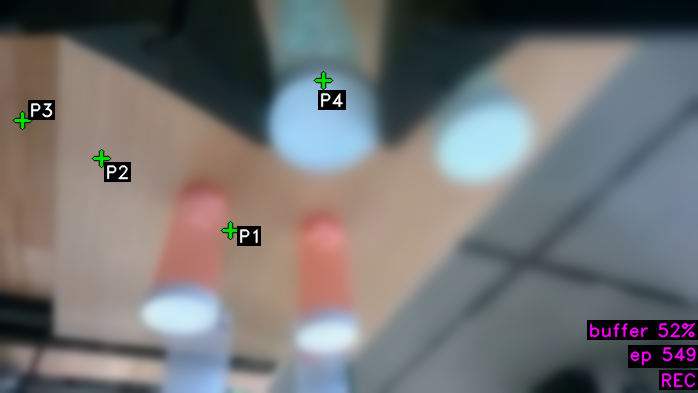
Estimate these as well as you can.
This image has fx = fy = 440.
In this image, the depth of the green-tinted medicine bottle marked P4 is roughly 3.6 in.
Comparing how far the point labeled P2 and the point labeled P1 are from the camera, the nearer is the point labeled P2.
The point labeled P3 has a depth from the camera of 13.0 in.
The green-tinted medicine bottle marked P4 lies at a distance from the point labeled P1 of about 5.6 in.
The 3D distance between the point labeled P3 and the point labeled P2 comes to 8.2 in.
